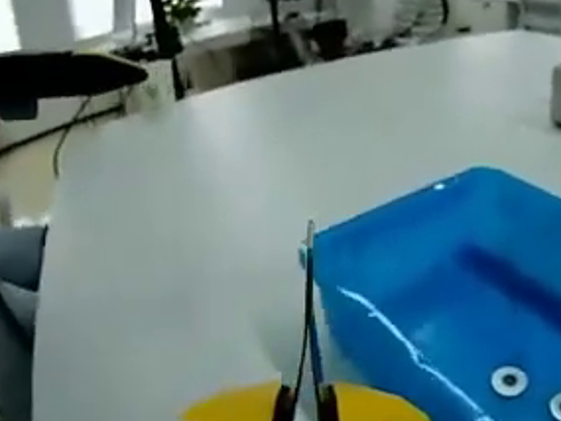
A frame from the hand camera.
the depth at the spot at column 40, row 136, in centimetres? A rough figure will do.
385 centimetres
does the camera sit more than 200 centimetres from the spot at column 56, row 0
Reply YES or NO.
YES
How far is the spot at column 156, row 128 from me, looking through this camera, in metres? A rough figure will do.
0.57 metres
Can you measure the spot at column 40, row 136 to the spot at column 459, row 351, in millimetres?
4608 millimetres
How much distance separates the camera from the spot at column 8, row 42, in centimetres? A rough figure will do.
336 centimetres
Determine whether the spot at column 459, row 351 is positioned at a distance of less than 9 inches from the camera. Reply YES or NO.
YES
